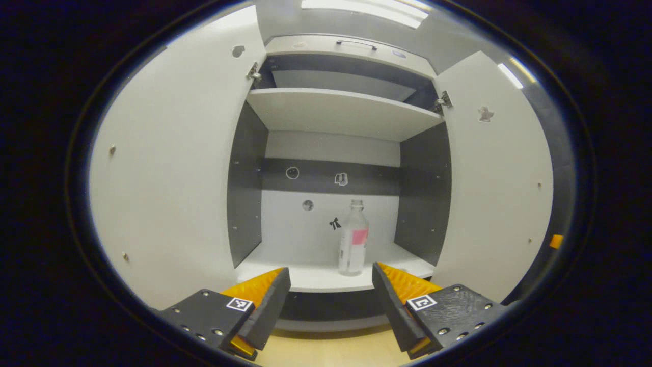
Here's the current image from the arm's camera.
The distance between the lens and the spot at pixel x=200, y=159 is 17.6 cm.
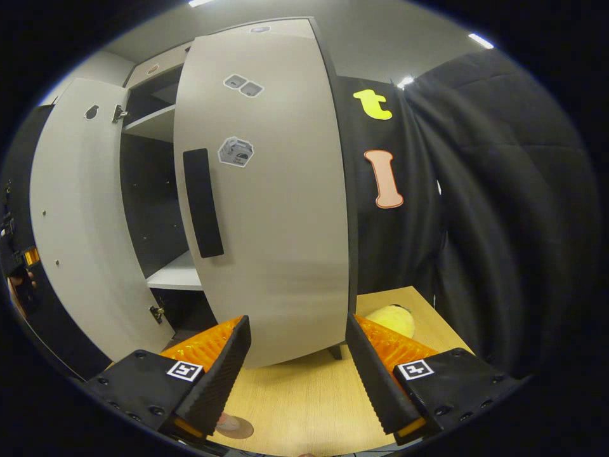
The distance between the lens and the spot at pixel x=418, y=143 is 92.4 cm.
